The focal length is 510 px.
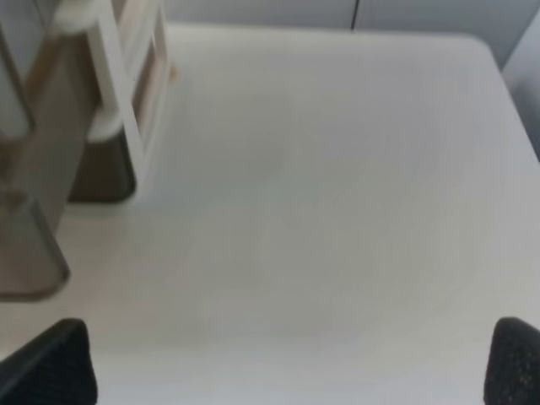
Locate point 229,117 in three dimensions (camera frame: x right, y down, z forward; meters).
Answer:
(-0.044, -0.091, 0.542)

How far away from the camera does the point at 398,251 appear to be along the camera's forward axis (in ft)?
1.48

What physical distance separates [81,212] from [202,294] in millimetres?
133

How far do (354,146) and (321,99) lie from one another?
0.08m

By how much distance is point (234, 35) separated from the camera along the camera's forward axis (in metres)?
0.63

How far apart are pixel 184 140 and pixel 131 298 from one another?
7.03 inches

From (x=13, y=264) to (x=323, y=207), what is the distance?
0.28 metres

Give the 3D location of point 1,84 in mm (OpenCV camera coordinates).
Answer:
(-116, -51, 223)

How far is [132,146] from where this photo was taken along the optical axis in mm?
428

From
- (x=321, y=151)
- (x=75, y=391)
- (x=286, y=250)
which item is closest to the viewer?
(x=75, y=391)

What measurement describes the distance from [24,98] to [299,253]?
262 mm

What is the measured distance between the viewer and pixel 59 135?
1.023ft

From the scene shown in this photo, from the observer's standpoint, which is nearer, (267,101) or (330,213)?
(330,213)

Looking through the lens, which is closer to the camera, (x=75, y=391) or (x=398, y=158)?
(x=75, y=391)

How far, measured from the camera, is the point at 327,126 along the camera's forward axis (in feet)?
1.79

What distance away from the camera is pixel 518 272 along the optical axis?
450 millimetres

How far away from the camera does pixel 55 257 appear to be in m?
0.28

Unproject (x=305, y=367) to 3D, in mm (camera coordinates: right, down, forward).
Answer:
(25, 122, 384)

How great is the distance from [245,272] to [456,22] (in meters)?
0.53

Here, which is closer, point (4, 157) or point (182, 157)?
point (4, 157)

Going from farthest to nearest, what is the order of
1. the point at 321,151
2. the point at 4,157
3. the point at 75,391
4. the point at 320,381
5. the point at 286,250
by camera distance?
the point at 321,151, the point at 286,250, the point at 320,381, the point at 4,157, the point at 75,391

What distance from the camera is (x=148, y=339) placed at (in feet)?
1.27

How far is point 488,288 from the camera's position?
1.435 feet
